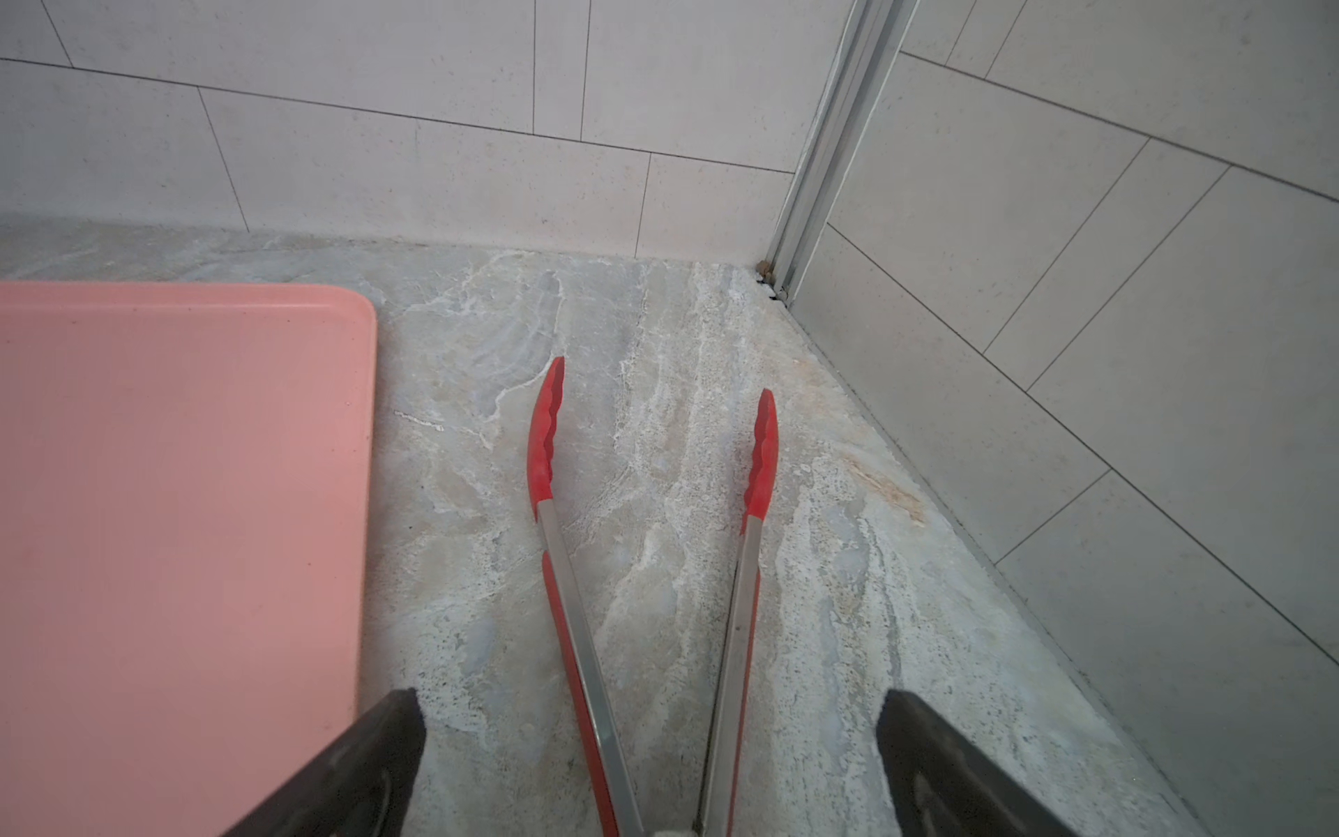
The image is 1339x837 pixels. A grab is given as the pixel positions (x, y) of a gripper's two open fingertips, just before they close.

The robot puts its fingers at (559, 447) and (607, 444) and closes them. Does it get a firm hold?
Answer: No

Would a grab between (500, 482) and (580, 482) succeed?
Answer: Yes

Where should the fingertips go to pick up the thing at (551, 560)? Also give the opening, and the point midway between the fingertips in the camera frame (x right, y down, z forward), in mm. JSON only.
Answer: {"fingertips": [[504, 494], [575, 490]], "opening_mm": 32, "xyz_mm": [-48, 17, 217]}

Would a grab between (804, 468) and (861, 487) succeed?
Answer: No

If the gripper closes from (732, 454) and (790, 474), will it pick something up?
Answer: Yes

